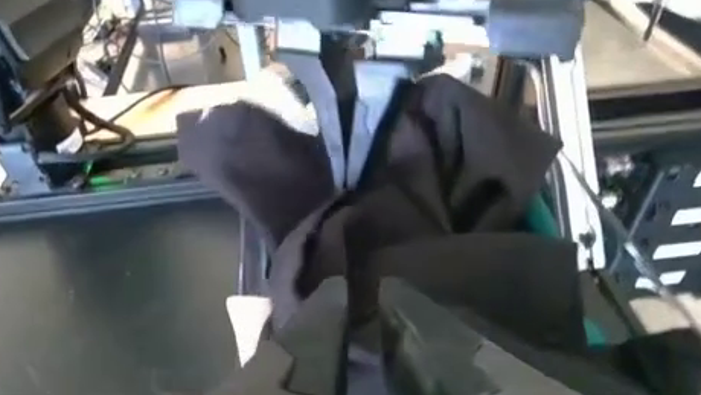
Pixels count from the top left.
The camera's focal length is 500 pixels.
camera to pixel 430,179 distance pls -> Approximately 23.9cm.
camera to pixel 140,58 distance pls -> Approximately 223.9cm.
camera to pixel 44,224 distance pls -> Approximately 35.2cm.
